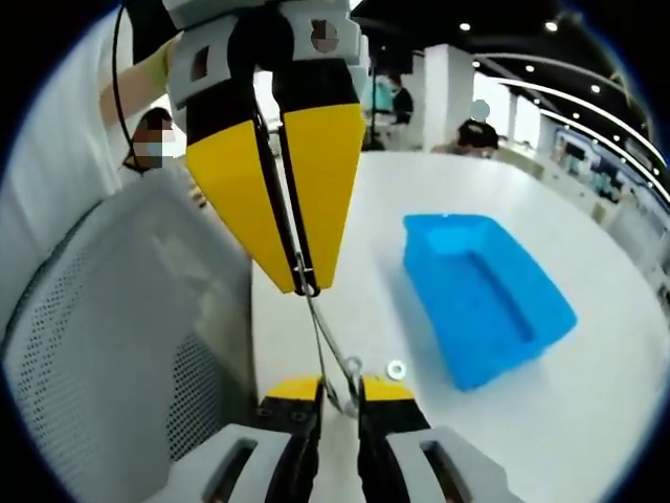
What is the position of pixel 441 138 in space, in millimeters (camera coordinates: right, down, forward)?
(1730, -2171, 2982)

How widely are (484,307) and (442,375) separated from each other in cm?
9.1

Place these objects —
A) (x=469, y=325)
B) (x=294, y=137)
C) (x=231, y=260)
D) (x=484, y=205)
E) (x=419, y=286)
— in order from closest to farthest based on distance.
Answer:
(x=294, y=137), (x=469, y=325), (x=419, y=286), (x=231, y=260), (x=484, y=205)

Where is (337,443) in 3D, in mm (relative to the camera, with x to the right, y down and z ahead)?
(-1, 116, 112)

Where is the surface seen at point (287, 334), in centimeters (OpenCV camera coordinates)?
(-4.4, 5.8, 18.0)

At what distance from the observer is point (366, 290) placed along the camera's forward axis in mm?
216

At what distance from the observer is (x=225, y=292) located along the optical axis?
0.688 feet

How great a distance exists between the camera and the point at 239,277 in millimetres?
234

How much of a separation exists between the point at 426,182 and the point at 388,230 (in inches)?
9.72

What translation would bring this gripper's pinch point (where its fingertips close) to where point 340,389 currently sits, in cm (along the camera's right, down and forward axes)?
(-0.2, 2.6, 1.8)

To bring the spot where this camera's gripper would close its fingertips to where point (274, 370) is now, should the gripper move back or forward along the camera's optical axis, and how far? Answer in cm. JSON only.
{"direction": "forward", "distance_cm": 2.9}

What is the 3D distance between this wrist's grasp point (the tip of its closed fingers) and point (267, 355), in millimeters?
74

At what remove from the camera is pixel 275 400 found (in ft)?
0.26

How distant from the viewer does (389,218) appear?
324mm

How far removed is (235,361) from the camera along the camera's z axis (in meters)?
0.17

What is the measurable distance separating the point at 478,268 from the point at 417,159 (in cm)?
53.7

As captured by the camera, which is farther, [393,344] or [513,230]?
[513,230]

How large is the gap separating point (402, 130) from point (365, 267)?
219.6 cm

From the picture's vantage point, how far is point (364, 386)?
94 mm

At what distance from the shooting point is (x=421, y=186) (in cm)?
43.3

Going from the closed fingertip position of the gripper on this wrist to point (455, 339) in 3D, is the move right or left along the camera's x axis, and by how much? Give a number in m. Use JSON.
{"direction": "right", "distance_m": 0.080}

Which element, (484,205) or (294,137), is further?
(484,205)

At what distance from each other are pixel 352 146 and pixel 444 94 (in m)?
4.00

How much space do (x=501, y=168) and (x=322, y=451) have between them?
1073mm

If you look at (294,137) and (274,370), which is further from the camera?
(274,370)

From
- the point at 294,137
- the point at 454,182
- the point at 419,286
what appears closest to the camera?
the point at 294,137

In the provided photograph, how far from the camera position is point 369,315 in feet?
0.63
